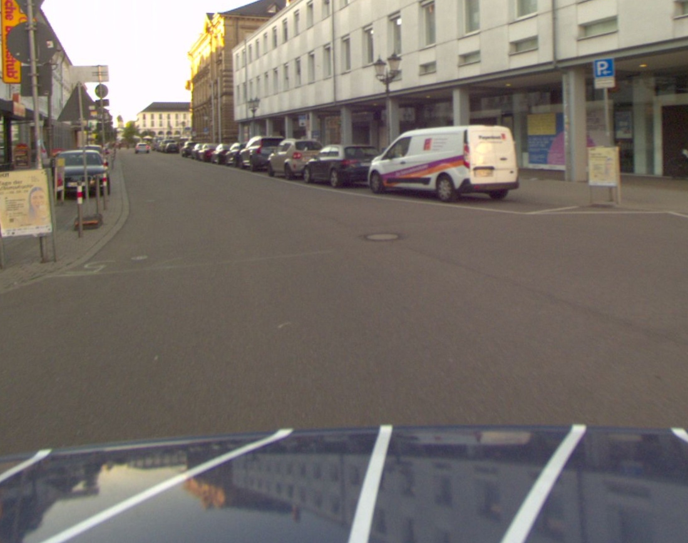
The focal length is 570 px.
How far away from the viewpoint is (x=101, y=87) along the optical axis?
50.8 ft

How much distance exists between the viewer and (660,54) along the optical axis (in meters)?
12.7

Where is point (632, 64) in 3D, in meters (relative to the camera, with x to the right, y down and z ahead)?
(8.14, -5.66, 14.55)

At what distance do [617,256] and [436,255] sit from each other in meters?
2.35

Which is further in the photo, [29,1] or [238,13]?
[238,13]

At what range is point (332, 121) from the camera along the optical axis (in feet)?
169

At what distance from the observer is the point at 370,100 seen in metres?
29.5

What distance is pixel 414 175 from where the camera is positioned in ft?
45.9

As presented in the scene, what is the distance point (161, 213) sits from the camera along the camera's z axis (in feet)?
45.1

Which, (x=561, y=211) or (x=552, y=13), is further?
(x=552, y=13)

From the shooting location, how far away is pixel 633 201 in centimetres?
1296

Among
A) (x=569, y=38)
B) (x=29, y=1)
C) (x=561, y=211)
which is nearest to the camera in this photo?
(x=29, y=1)

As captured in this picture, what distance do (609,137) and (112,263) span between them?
16350mm

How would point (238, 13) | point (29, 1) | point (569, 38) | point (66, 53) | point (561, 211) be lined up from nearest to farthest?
1. point (29, 1)
2. point (561, 211)
3. point (569, 38)
4. point (66, 53)
5. point (238, 13)

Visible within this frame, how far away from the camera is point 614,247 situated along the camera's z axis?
25.8 feet

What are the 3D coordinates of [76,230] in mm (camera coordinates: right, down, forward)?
(-4836, -818, 10955)

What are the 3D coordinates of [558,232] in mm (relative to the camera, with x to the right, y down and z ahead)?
(3547, -627, 9160)

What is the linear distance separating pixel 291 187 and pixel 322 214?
7.56 meters

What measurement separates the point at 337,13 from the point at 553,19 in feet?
63.2

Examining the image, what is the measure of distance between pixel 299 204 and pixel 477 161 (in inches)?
179

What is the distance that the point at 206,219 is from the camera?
12.5 m

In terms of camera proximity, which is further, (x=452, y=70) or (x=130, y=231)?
(x=452, y=70)

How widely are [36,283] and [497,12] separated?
16.4m
